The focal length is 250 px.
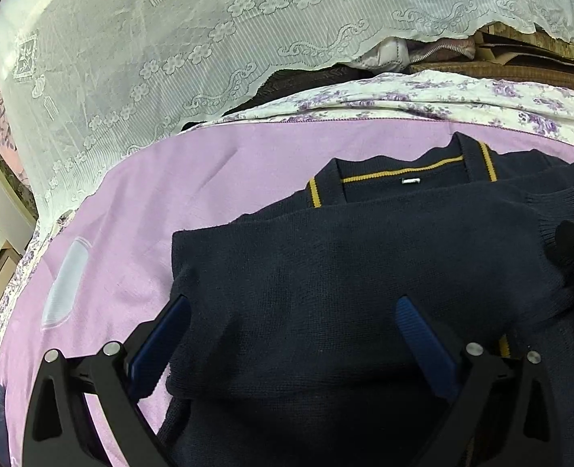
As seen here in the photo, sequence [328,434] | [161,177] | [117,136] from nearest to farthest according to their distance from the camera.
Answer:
[328,434] → [161,177] → [117,136]

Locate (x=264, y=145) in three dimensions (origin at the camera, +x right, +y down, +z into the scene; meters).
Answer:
(-0.026, -0.101, 0.274)

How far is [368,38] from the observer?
1.031 feet

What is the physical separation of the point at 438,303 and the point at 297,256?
0.09m

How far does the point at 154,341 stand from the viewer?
2.99 inches

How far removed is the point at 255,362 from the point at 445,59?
1.751 ft

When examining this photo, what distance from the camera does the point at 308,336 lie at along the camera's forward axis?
0.359ft

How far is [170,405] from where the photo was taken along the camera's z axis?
0.10m

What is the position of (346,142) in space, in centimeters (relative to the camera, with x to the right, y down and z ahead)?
(5.9, -9.0, 22.9)

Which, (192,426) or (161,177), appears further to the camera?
(161,177)

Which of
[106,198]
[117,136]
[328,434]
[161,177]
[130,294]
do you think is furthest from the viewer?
[117,136]

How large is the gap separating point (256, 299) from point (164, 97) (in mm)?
506

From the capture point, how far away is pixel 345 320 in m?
0.11

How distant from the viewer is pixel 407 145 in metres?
0.20

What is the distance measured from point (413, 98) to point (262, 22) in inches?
12.14

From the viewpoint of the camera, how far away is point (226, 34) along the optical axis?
13.42 inches

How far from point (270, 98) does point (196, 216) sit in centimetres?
33.2

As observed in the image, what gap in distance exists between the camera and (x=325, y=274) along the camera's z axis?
0.430 ft

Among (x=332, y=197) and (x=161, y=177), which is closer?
(x=332, y=197)

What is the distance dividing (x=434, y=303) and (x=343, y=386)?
0.183 feet

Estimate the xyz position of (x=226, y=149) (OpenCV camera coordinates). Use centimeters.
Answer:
(-7.6, -10.5, 29.4)

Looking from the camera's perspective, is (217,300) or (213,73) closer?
(217,300)

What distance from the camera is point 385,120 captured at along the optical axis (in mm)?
231
